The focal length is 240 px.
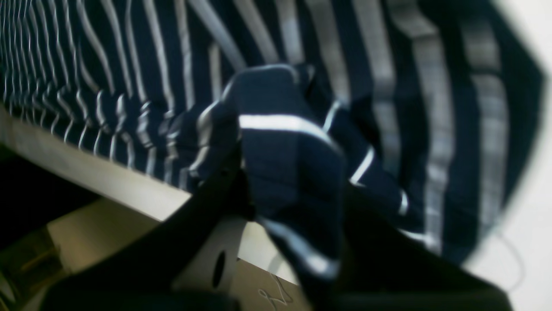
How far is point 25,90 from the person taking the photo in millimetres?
326

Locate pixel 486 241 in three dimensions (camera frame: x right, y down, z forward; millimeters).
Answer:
(135, 55, 150)

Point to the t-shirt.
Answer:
(288,150)

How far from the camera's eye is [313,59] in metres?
0.145

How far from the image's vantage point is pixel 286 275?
0.242m

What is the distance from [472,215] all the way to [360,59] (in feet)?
0.380

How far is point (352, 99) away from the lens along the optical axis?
0.454ft

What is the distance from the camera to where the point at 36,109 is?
0.331 m

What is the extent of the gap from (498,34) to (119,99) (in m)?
0.297

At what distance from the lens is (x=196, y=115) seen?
0.203m

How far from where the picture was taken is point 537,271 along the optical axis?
0.146 meters

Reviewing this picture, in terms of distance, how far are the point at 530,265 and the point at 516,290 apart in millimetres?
22

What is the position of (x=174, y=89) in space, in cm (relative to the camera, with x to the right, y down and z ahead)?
(-8.9, -5.8, 20.7)

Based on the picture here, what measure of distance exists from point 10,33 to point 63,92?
0.116 meters

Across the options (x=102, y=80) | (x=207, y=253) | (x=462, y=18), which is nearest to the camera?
(x=207, y=253)

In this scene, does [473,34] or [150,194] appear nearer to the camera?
[473,34]

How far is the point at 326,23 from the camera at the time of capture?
0.138 metres

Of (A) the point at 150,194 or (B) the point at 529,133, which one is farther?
(A) the point at 150,194
